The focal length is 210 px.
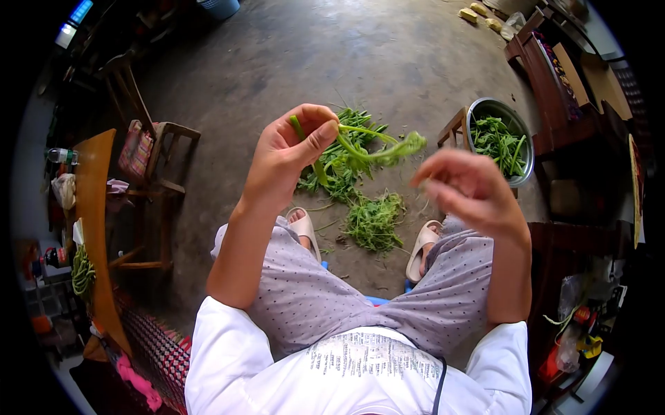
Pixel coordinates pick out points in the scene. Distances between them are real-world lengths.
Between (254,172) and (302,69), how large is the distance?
3.036ft

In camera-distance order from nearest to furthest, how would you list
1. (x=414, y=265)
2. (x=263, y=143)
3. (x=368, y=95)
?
(x=263, y=143) → (x=414, y=265) → (x=368, y=95)

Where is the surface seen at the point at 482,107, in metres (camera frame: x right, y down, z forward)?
(0.416, -0.285, 0.447)

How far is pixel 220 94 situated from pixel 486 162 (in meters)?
1.18

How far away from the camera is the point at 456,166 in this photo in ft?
0.54

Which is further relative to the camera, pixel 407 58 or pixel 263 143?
pixel 407 58

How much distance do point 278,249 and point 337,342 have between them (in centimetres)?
21.1

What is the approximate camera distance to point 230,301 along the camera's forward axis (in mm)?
274

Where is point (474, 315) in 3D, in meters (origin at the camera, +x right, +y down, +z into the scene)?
(0.255, 0.197, 0.292)

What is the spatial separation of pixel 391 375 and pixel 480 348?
0.15 meters

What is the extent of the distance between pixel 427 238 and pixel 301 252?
48.0 centimetres

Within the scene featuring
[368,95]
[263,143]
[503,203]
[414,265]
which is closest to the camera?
[503,203]

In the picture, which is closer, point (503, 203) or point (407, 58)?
point (503, 203)

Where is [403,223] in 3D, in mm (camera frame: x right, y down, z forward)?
(262, 60, 788)

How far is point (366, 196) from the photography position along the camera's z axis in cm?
80.8

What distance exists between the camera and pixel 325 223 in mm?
828

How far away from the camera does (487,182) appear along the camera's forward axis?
0.15 metres

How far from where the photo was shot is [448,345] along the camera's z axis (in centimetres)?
33.7

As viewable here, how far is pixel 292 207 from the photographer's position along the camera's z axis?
82.9cm

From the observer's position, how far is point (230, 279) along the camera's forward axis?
0.25 metres

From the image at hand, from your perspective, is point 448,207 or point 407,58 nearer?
point 448,207

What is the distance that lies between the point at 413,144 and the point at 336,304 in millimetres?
404

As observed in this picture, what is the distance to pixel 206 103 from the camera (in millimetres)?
910
